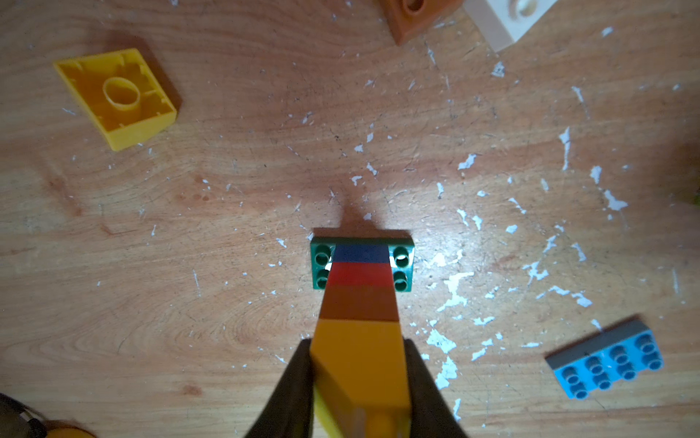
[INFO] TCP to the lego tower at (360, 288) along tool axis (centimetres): 2.1
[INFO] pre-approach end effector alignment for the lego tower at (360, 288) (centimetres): right: 0.3, up: 1.0
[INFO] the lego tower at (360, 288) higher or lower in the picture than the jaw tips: higher
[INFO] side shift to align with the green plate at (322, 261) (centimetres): left: 1.9
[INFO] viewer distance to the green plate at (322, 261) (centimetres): 15.2
